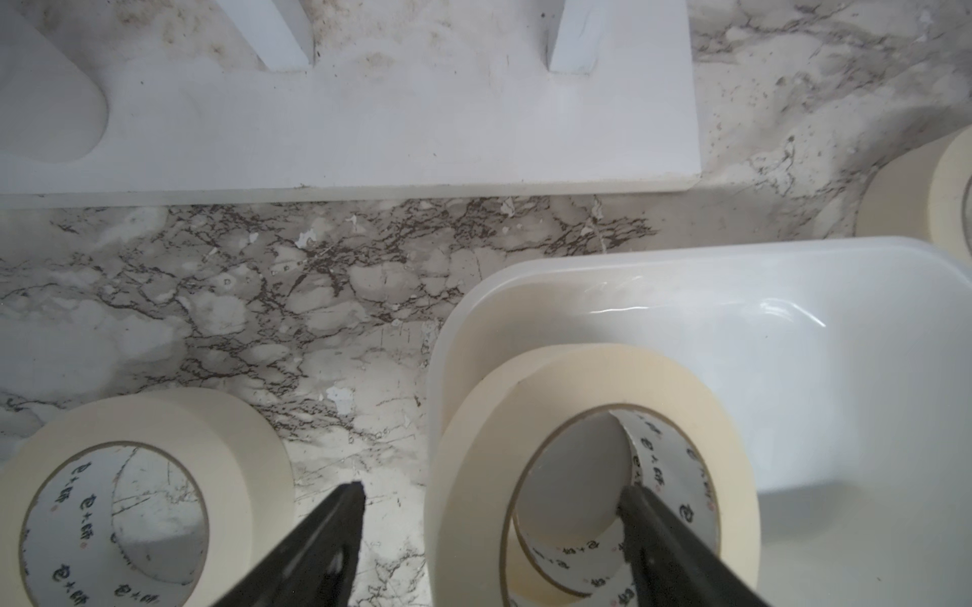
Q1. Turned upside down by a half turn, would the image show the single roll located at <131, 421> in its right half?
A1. yes

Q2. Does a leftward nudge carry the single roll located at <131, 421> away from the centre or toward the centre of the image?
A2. away from the centre

